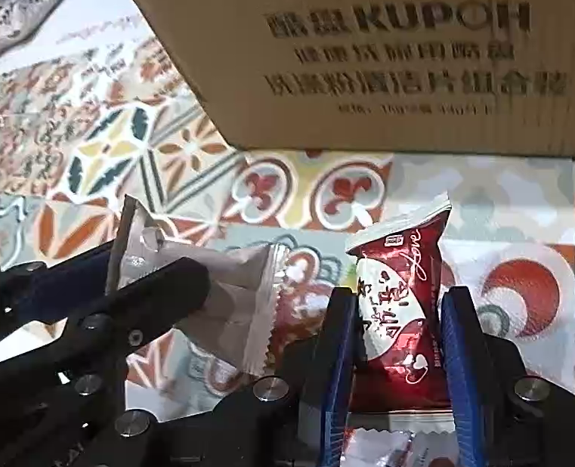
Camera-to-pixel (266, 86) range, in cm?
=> 21.1
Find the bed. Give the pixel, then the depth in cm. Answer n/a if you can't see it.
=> n/a
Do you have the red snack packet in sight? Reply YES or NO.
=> YES.
